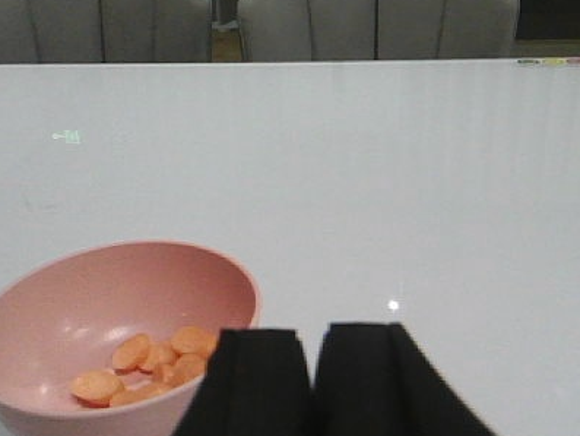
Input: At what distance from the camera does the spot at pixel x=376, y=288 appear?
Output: Roughly 451 mm.
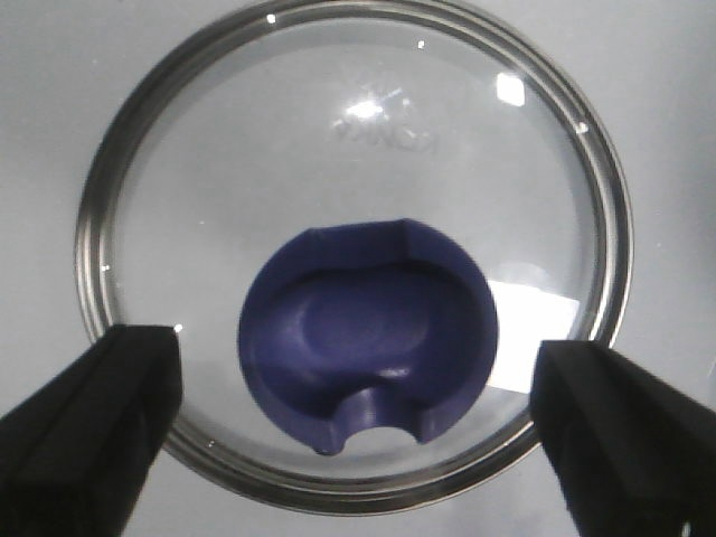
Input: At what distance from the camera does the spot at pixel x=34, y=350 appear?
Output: Roughly 185 mm.
